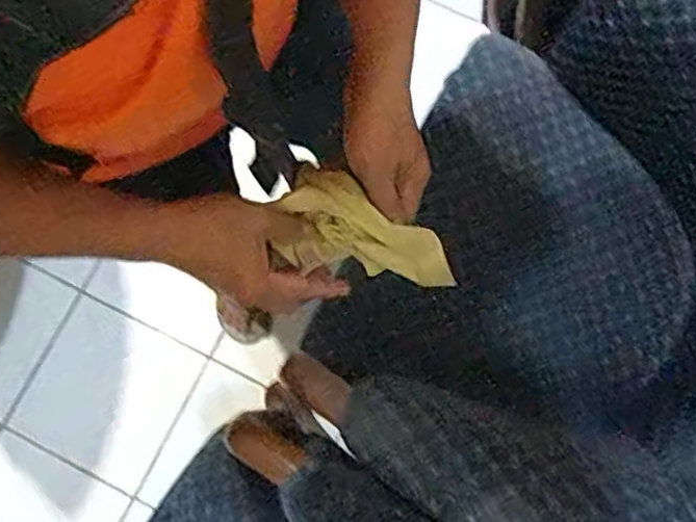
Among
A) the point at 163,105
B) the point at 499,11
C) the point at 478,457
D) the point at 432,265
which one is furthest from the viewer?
the point at 499,11

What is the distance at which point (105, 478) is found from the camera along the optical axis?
1.303 m

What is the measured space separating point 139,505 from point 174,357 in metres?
0.289

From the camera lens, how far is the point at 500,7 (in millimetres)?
1029

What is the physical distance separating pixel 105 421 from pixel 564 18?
1.110 m

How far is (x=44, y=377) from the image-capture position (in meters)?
1.357

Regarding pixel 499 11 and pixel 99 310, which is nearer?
pixel 499 11

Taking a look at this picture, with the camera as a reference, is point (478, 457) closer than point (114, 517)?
Yes

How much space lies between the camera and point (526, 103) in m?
0.976

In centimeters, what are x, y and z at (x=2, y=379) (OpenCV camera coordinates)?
(-69.5, 23.8, 135.5)

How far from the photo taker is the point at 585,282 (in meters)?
0.912

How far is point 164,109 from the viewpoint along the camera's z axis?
41.9cm

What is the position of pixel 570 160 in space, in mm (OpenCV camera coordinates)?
(329, -148, 960)

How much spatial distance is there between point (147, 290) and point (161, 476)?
1.221 feet

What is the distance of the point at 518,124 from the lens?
3.184 feet

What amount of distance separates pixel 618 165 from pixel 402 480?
0.596 metres

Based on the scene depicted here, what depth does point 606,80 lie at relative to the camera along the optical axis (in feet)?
2.757

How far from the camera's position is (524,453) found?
63.2cm

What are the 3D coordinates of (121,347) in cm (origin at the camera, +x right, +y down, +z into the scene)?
(-46.3, 17.8, 136.7)

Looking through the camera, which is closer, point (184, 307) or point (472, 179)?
point (472, 179)

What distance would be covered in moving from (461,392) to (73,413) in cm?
94.9

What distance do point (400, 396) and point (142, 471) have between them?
83.4 cm

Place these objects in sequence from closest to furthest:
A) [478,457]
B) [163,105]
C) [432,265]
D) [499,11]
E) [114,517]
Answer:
[163,105] → [432,265] → [478,457] → [499,11] → [114,517]
